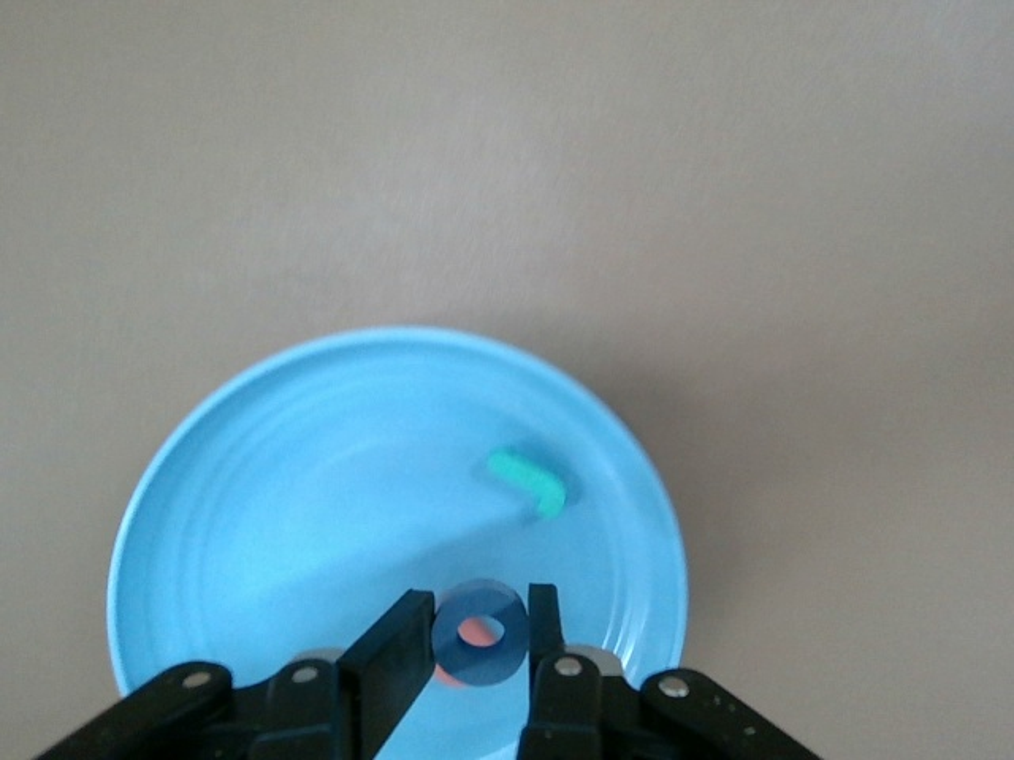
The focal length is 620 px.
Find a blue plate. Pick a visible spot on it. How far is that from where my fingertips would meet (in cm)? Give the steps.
Where the fingertips would meet: pixel (473, 618), depth ≈ 16.4 cm
Blue plate: pixel (325, 486), depth ≈ 22.5 cm
Forward = object depth - fingertip depth = 22.5 - 16.4 = 6.1 cm
Right of the fingertips ≈ -5.8 cm
Down from the fingertips ≈ -2.6 cm
Total distance = sqrt(forward^2 + right^2 + down^2) = sqrt(6.1^2 + (-5.8)^2 + (-2.6)^2) = 8.8 cm
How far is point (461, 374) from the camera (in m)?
0.217
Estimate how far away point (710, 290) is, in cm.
23.5
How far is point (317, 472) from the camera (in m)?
0.224
